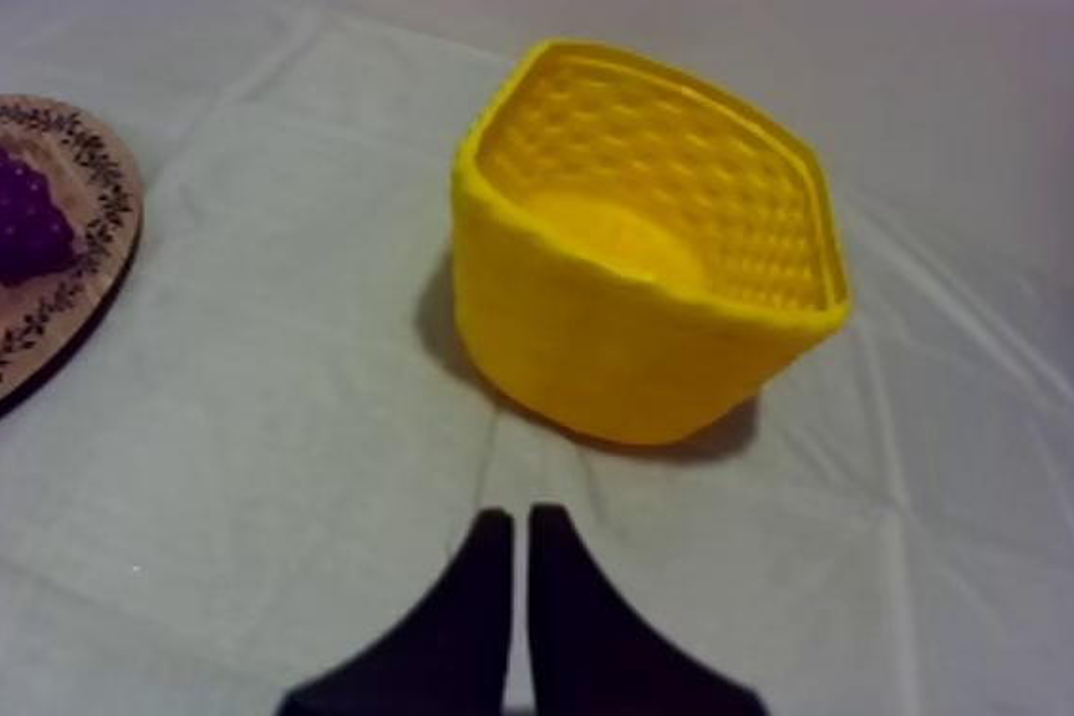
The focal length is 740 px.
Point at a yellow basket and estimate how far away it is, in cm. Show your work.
Pixel: (614, 353)
Edge pixels: (455, 157), (808, 349)
Size in pixels = sqrt((808 - 455)^2 + (349 - 157)^2) = 402 px
Physical size ≈ 16.1 cm
Distance = focal length * physical size / size in pixels = 740 * 16.1 / 402 = 29.6 cm
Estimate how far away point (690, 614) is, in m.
0.298
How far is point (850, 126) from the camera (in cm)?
60.8
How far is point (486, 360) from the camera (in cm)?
33.3
